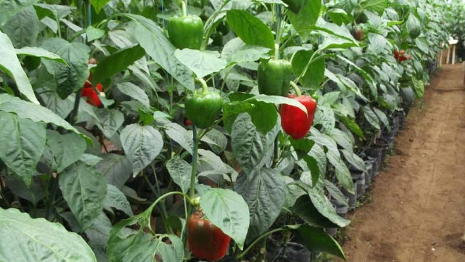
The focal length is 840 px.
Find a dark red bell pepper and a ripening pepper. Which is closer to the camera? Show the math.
Dark red bell pepper: at (297, 116), depth ≈ 187.9 cm
Ripening pepper: at (203, 107), depth ≈ 162.2 cm
Comparison: 162.2 < 187.9
Closer: ripening pepper
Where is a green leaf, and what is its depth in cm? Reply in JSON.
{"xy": [159, 48], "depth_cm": 161.8}
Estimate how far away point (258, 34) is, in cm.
178.7
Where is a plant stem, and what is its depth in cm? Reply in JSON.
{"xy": [194, 162], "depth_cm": 169.3}
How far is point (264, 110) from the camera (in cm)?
170.2
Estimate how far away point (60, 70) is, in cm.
166.6
